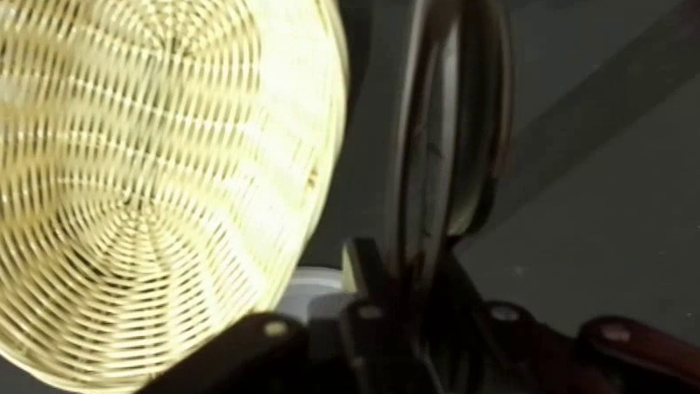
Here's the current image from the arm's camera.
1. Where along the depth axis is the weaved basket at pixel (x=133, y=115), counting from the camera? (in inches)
11.5 inches
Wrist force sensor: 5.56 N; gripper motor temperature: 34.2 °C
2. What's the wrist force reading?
The wrist force sensor reads 5.56 N.
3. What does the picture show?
A pale oval woven basket lies on a dark grey surface beside a blurry dark object, with the gripper's dark parts along the bottom edge.
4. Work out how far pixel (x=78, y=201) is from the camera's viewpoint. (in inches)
11.9 inches
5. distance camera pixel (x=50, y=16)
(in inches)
9.8 inches
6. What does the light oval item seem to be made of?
Woven wicker or rattan
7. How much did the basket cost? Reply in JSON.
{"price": null, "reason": "The photo can't show what it cost."}
